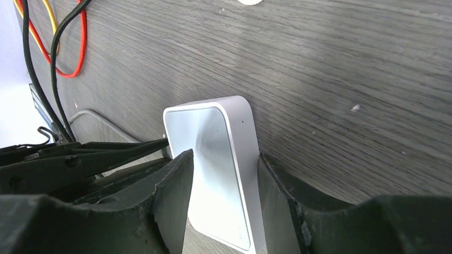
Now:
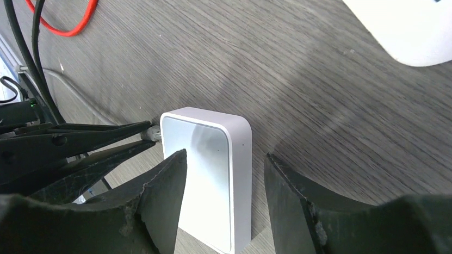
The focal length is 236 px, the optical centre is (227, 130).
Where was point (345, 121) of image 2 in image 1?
[238, 67]
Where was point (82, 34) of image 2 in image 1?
[83, 72]
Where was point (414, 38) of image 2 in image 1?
out of view
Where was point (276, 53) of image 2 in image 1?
[187, 34]
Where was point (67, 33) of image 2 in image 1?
[72, 74]
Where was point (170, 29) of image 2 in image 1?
[129, 44]
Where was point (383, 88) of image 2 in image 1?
[249, 31]
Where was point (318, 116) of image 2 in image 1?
[222, 71]
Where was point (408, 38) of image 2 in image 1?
out of view
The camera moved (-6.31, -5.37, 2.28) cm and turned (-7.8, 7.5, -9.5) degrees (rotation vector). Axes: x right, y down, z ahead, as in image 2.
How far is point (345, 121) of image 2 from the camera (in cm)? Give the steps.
In image 1: (238, 67)
Lens distortion: small
Corrected for the turn = (238, 67) rotated by (7.8, -7.5, 9.5) degrees = (220, 31)
Parallax in x = 220 − 345 = -125 px
Pixels from centre = 220 − 227 = -7 px
Depth = (focal length × move right − pixels from centre × move ahead) ÷ parallax = (236 × (-6.31) − (-7) × 2.28) ÷ (-125) = (-1489.16 − (-15.96)) ÷ (-125) = -1473.2 ÷ (-125) = 11.8 cm
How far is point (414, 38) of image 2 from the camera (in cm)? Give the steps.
In image 1: out of view, so can't triangulate
Estimated depth ≈ 9.2 cm
